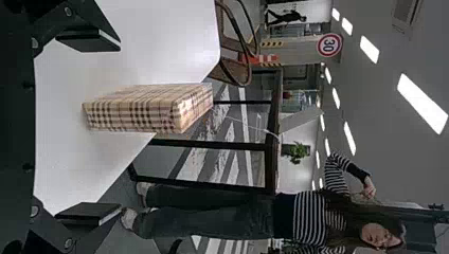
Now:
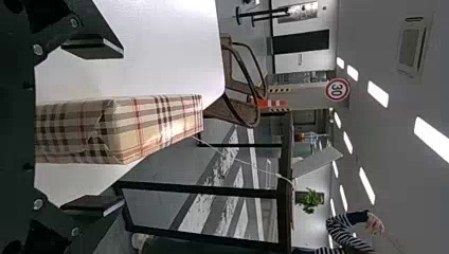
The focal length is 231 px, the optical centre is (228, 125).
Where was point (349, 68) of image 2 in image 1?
[344, 21]
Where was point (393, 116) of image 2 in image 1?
[381, 73]
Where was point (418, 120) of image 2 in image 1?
[403, 76]
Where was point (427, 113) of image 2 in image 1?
[411, 70]
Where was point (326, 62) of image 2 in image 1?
[321, 14]
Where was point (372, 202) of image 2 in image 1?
[353, 154]
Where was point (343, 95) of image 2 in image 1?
[335, 51]
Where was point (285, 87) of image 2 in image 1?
[277, 40]
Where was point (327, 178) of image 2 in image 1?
[314, 132]
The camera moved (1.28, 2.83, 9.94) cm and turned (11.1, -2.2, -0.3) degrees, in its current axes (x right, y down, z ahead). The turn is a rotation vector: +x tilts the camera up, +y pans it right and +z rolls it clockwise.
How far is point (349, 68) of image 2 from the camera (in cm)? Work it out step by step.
In image 1: (344, 21)
Lens distortion: small
Without the rotation = (344, 21) rotated by (-11.1, 2.2, 0.3) degrees = (348, 70)
Disparity in y = 70 - 68 = 2 px, too small to triangulate
Depth ≈ 721.2 cm
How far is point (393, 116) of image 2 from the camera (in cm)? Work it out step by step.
In image 1: (381, 73)
Lens distortion: small
Without the rotation = (381, 73) rotated by (-11.1, 2.2, 0.3) degrees = (390, 119)
Disparity in x = 390 - 393 = -3 px, too small to triangulate
Depth ≈ 417.1 cm
